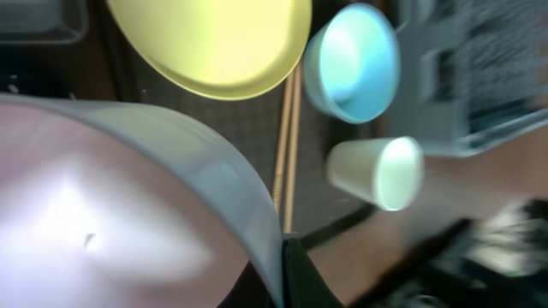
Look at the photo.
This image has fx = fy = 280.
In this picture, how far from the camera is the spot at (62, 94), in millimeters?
200 mm
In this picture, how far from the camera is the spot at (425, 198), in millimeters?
471 mm
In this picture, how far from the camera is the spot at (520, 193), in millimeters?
700 mm
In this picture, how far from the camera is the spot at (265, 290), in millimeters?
63 mm
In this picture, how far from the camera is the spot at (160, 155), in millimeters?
65 mm
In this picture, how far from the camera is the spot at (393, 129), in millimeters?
394 mm
